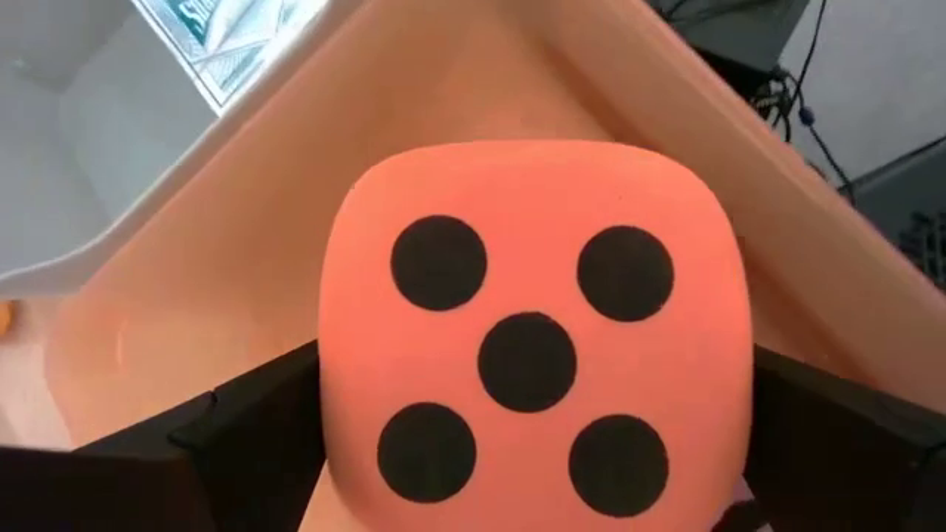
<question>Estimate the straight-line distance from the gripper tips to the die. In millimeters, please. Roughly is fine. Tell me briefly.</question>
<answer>Roughly 31 millimetres.</answer>
